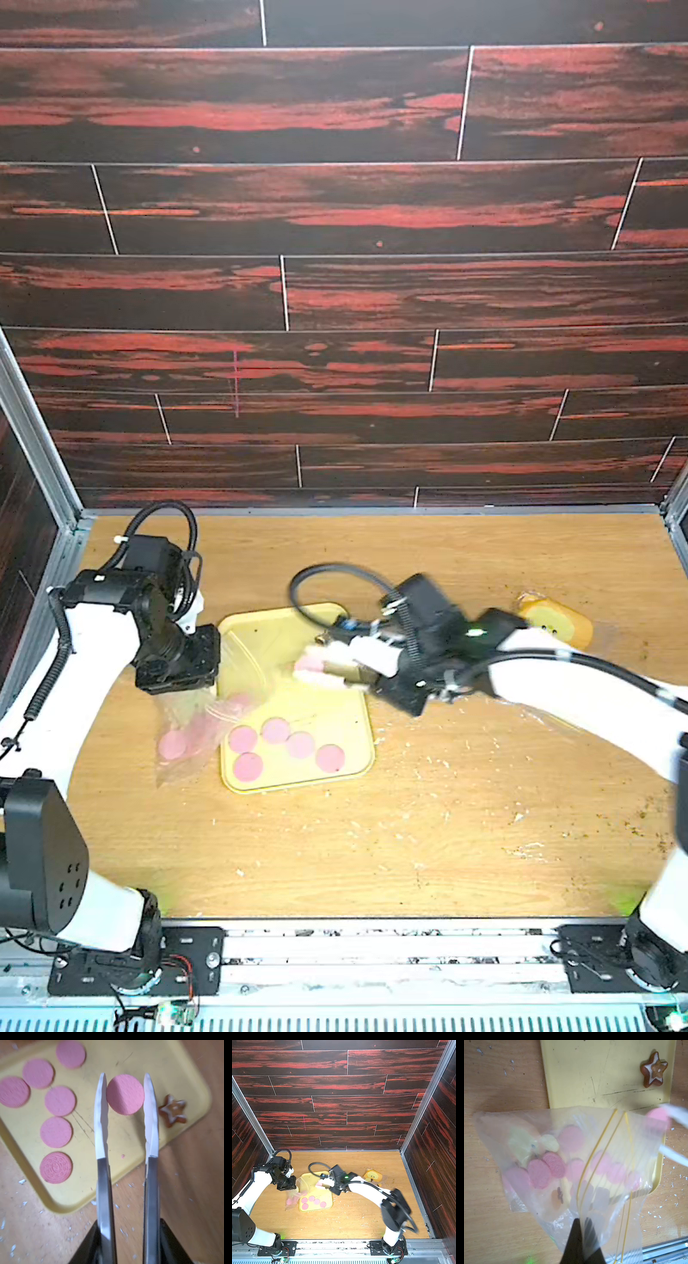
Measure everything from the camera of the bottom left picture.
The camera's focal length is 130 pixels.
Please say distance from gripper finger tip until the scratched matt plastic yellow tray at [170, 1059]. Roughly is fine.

26 cm

